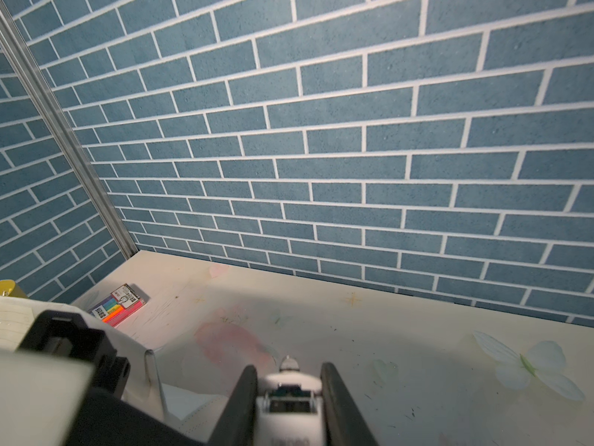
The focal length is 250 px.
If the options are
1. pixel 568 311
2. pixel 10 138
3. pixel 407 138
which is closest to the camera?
pixel 407 138

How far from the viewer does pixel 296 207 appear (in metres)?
0.495

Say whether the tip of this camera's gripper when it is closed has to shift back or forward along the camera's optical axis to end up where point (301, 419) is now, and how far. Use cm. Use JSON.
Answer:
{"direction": "back", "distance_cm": 2.0}

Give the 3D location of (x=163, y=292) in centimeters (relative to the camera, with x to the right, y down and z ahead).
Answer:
(-31.7, 15.5, 57.2)

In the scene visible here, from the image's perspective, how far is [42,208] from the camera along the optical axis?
1.895 ft

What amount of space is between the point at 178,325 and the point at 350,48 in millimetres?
528

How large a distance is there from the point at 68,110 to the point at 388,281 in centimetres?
81.7

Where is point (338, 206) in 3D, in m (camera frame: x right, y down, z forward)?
(0.074, -0.026, 0.461)

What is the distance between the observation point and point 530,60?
0.285 meters

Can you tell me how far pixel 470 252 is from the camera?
0.412 meters

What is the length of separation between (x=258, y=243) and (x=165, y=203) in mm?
267

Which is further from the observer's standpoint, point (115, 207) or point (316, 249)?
point (115, 207)

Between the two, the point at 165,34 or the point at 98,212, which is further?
the point at 98,212

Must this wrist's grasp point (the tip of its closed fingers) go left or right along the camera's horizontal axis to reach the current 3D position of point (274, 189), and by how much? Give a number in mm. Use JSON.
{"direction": "left", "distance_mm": 39}

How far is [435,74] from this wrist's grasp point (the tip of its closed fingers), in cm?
35.6

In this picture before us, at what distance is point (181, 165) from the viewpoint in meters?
0.544

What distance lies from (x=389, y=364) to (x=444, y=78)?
37.0cm

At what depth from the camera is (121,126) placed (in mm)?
547

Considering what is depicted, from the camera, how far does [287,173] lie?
0.463 metres

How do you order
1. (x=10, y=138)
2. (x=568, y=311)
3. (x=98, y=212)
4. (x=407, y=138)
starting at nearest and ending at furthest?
1. (x=407, y=138)
2. (x=568, y=311)
3. (x=10, y=138)
4. (x=98, y=212)

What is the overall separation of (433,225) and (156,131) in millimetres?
557

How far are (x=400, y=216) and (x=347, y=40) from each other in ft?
0.829

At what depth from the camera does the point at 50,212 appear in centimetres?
59.1

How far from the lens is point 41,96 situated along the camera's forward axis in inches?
21.86

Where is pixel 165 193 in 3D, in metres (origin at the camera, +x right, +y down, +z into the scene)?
(-0.327, -0.068, 0.604)

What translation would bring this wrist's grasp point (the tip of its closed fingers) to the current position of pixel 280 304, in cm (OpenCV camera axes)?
(-3.0, 10.2, 40.8)
